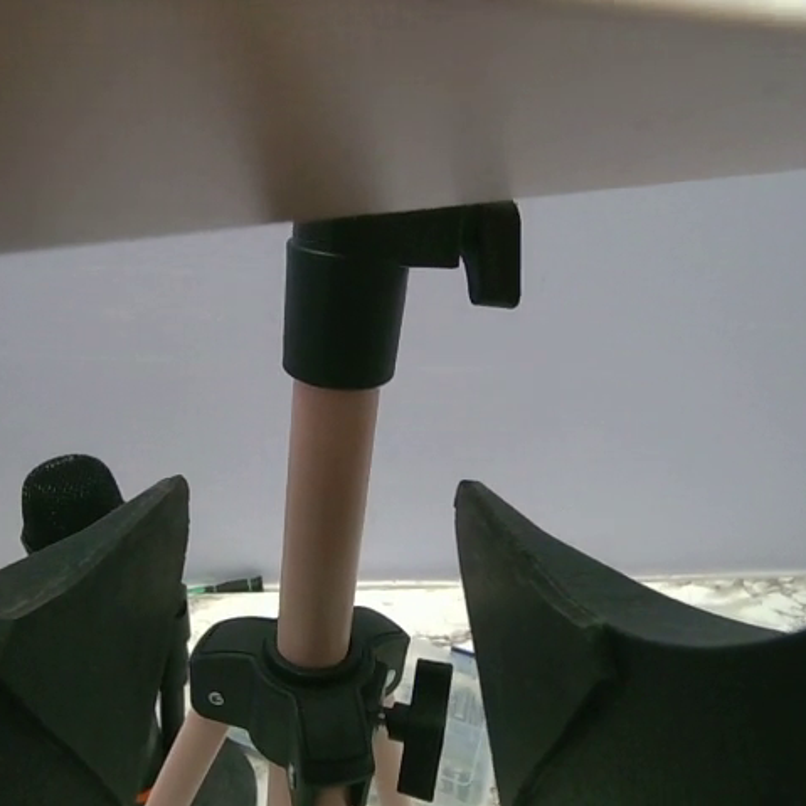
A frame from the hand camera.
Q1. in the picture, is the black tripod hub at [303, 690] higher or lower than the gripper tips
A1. lower

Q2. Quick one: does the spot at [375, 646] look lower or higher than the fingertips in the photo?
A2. lower

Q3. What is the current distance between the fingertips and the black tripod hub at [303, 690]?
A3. about 0.050 m

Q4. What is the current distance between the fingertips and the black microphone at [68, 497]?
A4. about 0.188 m

